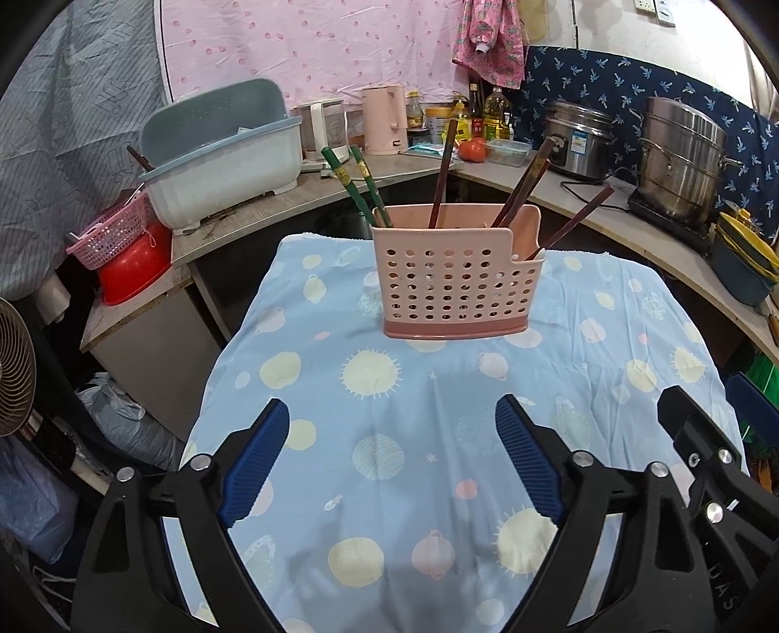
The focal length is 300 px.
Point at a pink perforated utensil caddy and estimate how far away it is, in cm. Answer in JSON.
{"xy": [458, 280], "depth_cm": 30.2}
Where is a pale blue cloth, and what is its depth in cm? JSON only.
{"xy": [393, 460], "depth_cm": 25.1}
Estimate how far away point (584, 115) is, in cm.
62.1
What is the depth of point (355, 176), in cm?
70.7
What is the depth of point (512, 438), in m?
0.10
